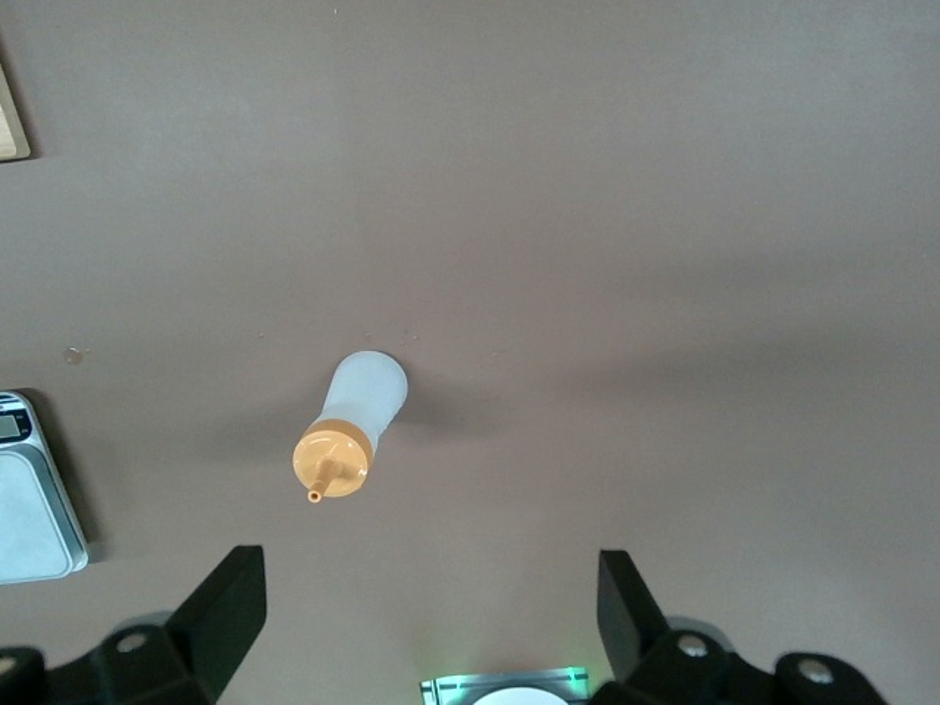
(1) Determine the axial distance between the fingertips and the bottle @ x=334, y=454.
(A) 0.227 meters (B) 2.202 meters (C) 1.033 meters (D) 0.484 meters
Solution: A
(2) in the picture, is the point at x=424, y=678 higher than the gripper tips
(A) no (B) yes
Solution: A
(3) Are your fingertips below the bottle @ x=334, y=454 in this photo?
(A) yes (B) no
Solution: A
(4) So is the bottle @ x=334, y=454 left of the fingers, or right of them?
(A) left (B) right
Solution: A
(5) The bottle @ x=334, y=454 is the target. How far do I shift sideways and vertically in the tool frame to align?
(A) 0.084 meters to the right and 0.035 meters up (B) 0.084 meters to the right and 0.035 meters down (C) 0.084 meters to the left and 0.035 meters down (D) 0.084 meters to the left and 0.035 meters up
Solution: C
